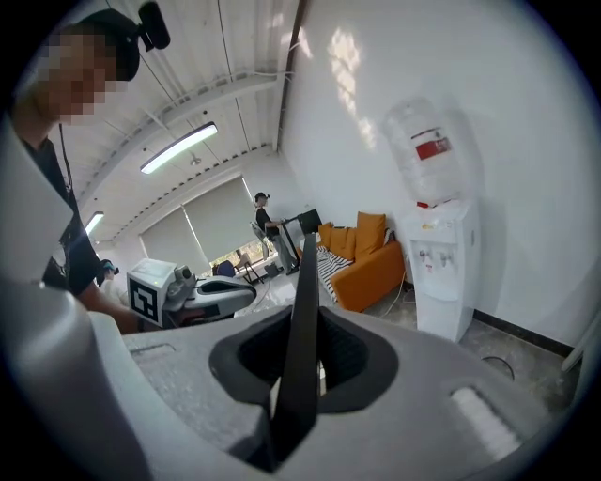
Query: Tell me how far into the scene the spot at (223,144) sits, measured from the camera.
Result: The camera is 226.1 cm from the spot at (223,144).
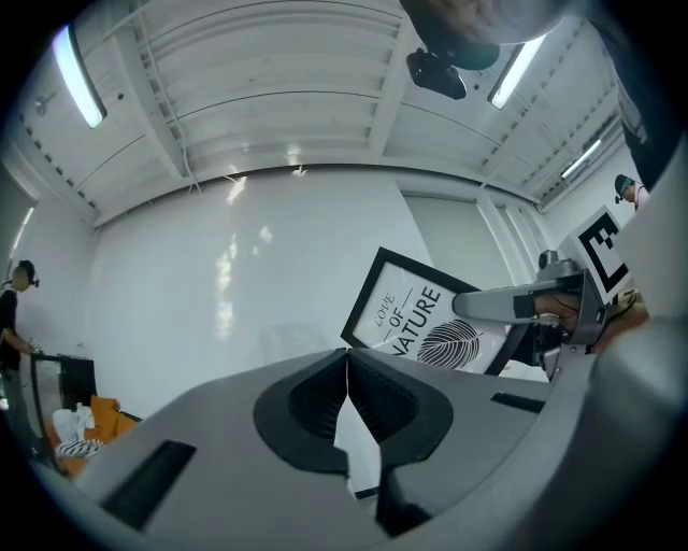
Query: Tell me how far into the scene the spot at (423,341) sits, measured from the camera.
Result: The camera is 18.1 cm from the spot at (423,341).
